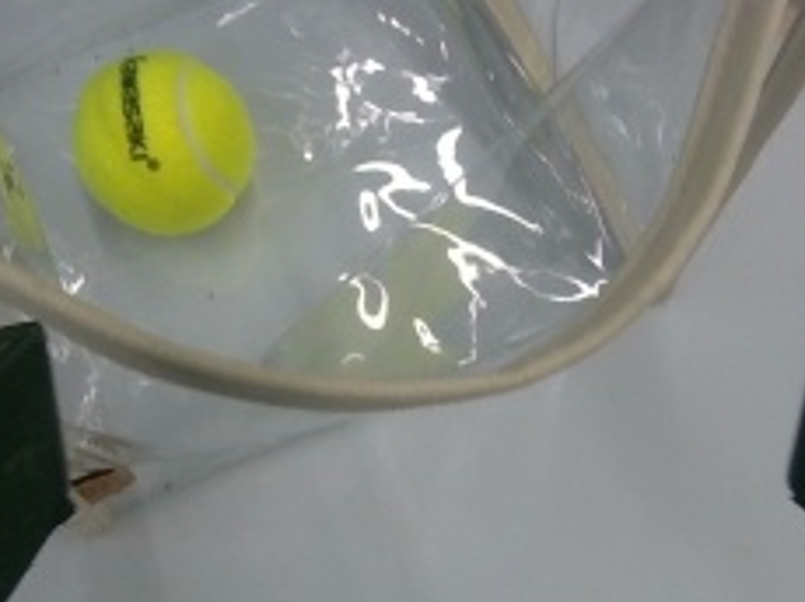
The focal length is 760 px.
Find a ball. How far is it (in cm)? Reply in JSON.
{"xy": [162, 141], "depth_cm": 27.2}
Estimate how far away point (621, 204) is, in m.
0.319
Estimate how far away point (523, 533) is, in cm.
29.6
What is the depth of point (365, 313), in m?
0.312
